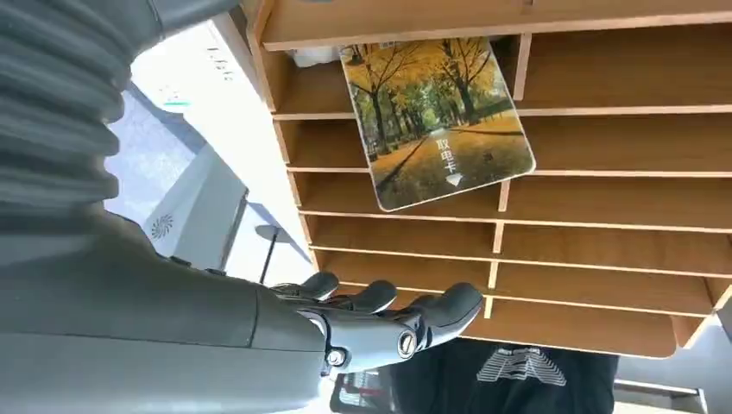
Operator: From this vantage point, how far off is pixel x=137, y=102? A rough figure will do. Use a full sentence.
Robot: The estimated depth of pixel x=137, y=102 from the camera is 1596 millimeters.
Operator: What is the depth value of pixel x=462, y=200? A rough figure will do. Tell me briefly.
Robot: In camera coordinates, pixel x=462, y=200 has a depth of 187 millimeters.
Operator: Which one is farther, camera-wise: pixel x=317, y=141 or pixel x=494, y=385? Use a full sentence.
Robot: Comparing pixel x=317, y=141 with pixel x=494, y=385, the object at greater depth is pixel x=494, y=385.
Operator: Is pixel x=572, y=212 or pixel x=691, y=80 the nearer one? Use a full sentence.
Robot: Between pixel x=572, y=212 and pixel x=691, y=80, the one closer to the camera is pixel x=691, y=80.
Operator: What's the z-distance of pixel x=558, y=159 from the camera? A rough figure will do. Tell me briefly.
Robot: The range from the camera to pixel x=558, y=159 is 163 millimeters.
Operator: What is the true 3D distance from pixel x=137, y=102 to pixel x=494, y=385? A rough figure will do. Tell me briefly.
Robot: Pixel x=137, y=102 and pixel x=494, y=385 sit about 1714 millimeters from each other.
